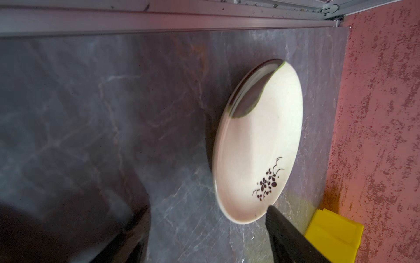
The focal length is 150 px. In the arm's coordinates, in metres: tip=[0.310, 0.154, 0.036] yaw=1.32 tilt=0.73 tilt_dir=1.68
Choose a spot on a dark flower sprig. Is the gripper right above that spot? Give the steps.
Dark flower sprig: at (263, 184)
Going straight down, the gripper lands at: (186, 193)
Error right in the image ≈ 0.105 m
Error up in the image ≈ -0.032 m (as if seen from straight overhead; perspective puts the point's pixel above the landing spot)
Image right, in the arm's axes = (cos(yaw), sin(yaw)) = (cos(1.32), sin(1.32)) = (0.248, 0.969)
Image up, in the arm's axes = (-sin(yaw), cos(yaw)) = (-0.969, 0.248)
Move = error right × image right + error up × image up = 0.105 × (0.248, 0.969) + (-0.032) × (-0.969, 0.248) = (0.057, 0.094) m
Goal = tip + move = (0.310, 0.154) + (0.057, 0.094) = (0.367, 0.248) m
Distance to move = √(0.057² + 0.094²) = 0.110 m
Lined up (within 0.02 m)? 0.110 ≥ 0.02, so no
